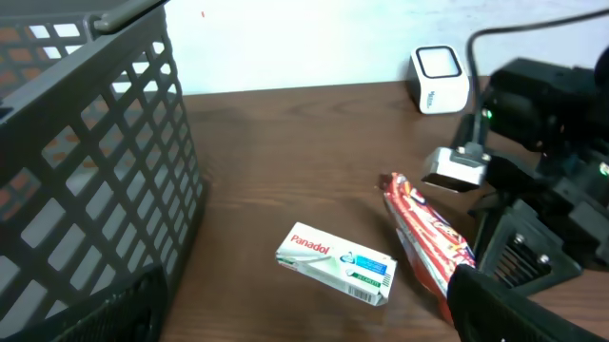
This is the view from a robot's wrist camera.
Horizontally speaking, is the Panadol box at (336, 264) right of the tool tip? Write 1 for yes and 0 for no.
1
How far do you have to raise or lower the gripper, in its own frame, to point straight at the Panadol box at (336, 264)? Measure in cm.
down by 16.7 centimetres
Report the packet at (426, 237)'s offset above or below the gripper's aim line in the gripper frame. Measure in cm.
down by 9.4 centimetres
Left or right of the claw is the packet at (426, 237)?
right
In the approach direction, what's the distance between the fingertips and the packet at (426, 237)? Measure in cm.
14.1 centimetres
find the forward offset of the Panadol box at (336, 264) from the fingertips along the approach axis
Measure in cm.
18.7 centimetres
